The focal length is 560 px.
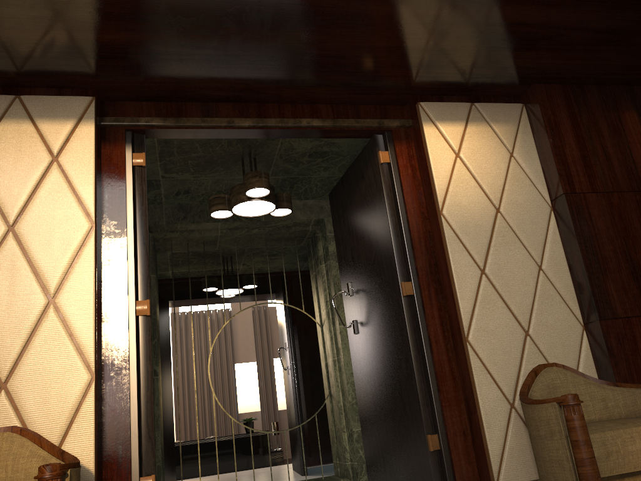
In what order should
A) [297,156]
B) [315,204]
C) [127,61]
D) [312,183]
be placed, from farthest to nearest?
[315,204] → [312,183] → [297,156] → [127,61]

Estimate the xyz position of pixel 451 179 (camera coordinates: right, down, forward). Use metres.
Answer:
(0.62, -0.29, 2.64)

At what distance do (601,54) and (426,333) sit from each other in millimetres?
1574

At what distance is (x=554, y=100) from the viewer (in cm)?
282

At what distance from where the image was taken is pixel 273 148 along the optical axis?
335 centimetres

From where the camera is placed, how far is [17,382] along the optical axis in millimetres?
1950

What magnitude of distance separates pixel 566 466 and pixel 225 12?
1996 mm

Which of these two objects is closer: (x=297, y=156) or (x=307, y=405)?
(x=297, y=156)

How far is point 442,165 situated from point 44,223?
1.75 metres

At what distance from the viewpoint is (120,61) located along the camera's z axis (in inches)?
89.4

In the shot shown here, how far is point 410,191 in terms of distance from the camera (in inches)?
107

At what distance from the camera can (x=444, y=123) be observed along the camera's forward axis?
273 centimetres

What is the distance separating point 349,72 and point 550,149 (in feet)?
3.47

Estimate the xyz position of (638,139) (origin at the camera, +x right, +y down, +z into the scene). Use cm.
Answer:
(164, -52, 285)

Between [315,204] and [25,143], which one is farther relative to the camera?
[315,204]

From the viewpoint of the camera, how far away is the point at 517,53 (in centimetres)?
256

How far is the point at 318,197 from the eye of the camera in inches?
165

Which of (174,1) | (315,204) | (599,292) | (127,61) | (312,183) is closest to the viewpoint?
(174,1)

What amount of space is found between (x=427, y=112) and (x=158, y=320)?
2.42 meters

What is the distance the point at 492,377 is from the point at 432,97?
1.39 metres

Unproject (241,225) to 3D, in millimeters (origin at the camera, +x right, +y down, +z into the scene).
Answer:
(-578, -113, 4083)

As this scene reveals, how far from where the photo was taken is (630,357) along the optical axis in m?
2.43
